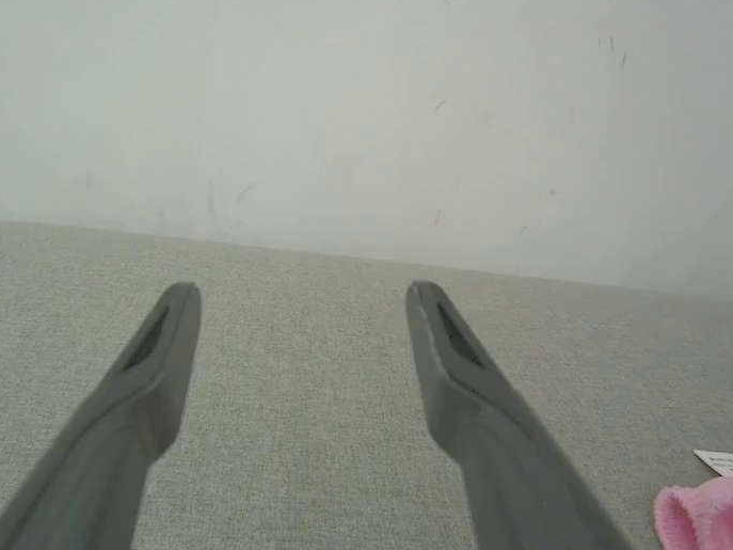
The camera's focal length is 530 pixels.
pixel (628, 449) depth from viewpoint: 30.3cm
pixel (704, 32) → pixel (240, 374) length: 57.1cm
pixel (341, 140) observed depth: 56.6cm
